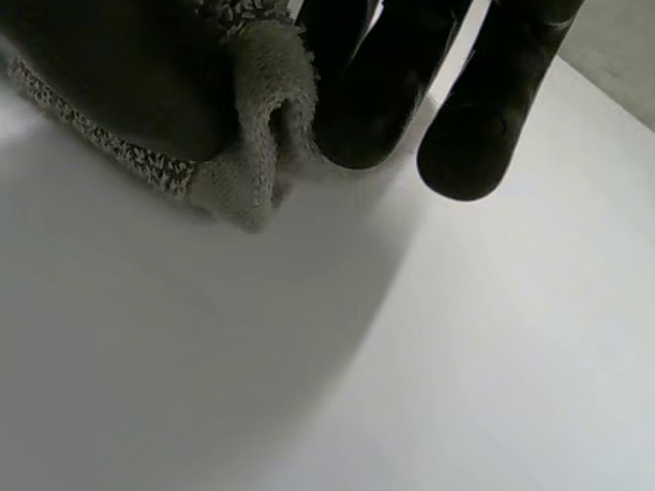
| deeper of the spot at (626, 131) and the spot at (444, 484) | the spot at (626, 131) |
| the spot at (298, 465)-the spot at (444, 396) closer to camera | the spot at (298, 465) |
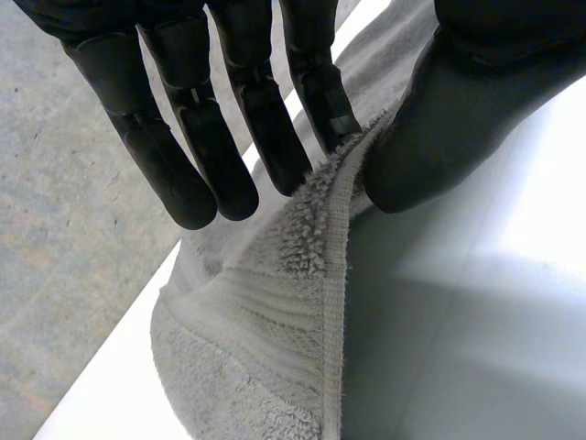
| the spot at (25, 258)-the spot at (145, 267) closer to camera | the spot at (25, 258) |
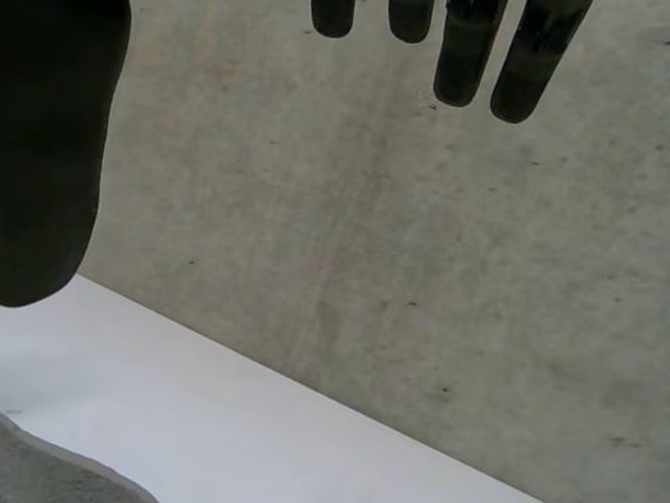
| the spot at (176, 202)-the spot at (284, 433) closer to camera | the spot at (284, 433) |
